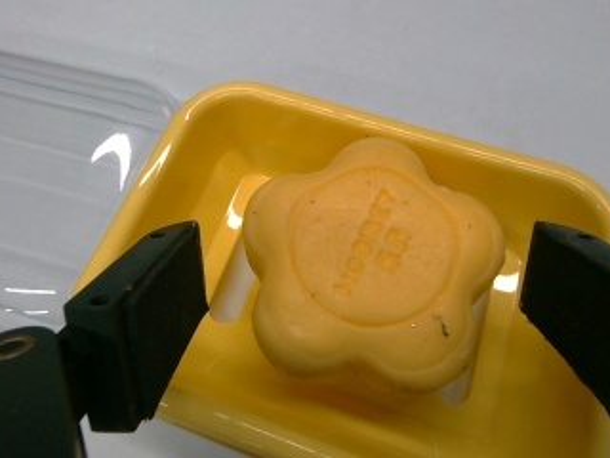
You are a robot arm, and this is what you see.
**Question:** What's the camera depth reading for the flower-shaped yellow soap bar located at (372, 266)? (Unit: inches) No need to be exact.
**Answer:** ~4 inches.

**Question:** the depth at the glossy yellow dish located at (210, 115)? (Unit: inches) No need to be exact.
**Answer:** ~5 inches.

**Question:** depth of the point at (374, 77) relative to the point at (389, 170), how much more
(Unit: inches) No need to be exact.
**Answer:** ~3 inches.

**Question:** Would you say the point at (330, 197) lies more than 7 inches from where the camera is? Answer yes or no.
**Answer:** No.

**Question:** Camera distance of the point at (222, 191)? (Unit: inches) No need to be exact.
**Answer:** ~5 inches.

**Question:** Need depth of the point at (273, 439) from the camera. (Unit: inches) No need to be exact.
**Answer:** ~4 inches.

